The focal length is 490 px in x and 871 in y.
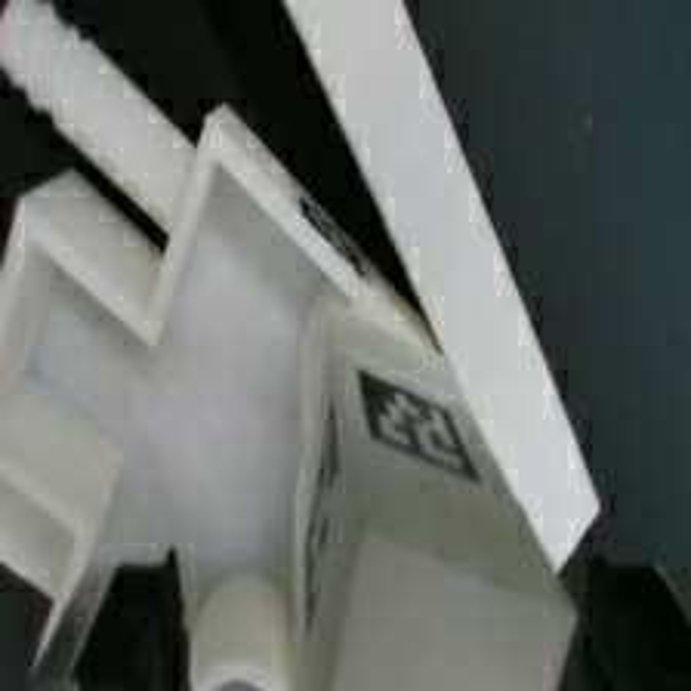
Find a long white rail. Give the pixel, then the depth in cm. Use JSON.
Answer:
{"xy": [433, 217], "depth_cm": 12.2}

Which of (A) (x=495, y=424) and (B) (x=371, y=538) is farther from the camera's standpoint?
(A) (x=495, y=424)

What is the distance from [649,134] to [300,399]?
0.122 meters

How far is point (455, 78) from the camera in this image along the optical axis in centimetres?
14.6

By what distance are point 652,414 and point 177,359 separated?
0.164 metres

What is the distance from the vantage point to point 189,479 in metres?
0.157

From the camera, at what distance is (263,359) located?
0.153m

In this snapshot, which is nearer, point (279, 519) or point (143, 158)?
point (143, 158)

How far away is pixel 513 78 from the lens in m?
0.148

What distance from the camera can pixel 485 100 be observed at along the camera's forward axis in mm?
148

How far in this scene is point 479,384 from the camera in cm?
13.2

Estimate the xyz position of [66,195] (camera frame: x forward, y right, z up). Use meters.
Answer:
(0.131, -0.076, 0.022)

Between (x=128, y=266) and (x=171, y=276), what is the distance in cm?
1.7

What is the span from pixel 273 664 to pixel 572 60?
13.7cm

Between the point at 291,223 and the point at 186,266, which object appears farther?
the point at 186,266

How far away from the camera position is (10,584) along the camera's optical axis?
6.18 inches

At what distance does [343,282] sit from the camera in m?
0.127

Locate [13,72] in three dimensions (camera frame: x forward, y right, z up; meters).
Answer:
(0.121, -0.083, 0.037)
